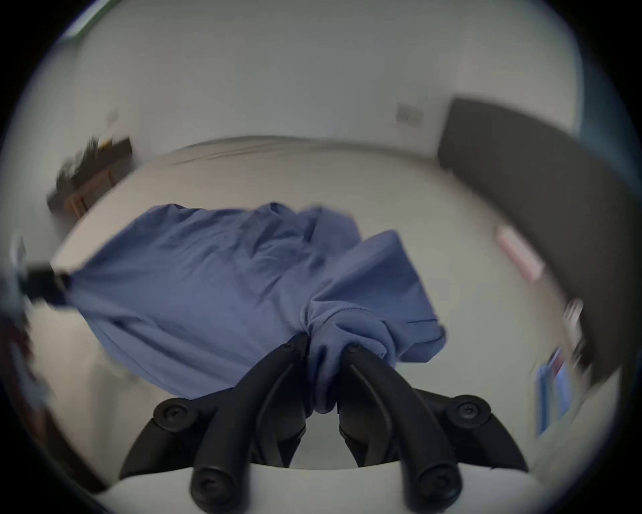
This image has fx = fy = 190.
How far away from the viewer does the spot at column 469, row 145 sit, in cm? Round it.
67 cm
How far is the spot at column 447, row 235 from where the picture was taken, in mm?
380 mm
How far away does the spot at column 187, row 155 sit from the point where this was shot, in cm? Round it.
77 cm
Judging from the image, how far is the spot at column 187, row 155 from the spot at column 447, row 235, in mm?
1201 mm
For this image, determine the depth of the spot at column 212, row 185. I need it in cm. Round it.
49 cm
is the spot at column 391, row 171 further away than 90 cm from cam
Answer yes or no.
no
